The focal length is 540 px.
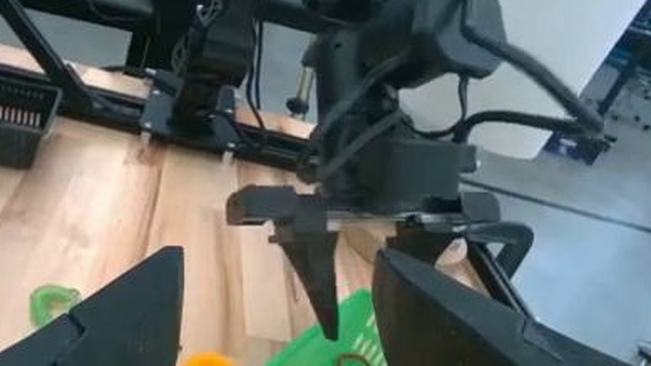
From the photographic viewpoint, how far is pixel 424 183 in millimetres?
321

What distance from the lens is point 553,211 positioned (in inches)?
129.76

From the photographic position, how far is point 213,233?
553mm

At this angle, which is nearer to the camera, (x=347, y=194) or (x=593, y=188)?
(x=347, y=194)

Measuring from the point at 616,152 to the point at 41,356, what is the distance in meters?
5.348

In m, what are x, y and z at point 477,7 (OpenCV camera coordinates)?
(0.084, -0.098, 0.319)

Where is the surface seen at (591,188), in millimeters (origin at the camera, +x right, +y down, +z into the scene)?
(1723, 31, 3877)

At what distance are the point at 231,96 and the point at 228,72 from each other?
12.6cm

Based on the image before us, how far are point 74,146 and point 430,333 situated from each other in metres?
0.594

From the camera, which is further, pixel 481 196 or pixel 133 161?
pixel 133 161

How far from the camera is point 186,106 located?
67.0 cm

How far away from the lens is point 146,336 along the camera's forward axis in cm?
7.3

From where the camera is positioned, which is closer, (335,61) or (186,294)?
(335,61)

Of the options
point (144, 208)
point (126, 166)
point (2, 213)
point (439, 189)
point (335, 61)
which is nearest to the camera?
point (439, 189)

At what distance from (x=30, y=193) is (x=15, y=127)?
0.066 m

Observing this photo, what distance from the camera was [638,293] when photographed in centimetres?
277.7

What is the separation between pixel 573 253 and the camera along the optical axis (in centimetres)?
291.0

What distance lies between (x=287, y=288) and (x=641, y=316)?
2.542m

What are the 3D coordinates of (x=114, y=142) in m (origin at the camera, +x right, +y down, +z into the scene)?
(-0.255, -0.049, 0.629)

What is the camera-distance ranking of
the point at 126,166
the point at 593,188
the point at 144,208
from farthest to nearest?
the point at 593,188, the point at 126,166, the point at 144,208

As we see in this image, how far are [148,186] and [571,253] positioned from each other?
2.730 m

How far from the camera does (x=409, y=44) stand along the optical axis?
31.4 cm

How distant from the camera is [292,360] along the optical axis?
0.394m
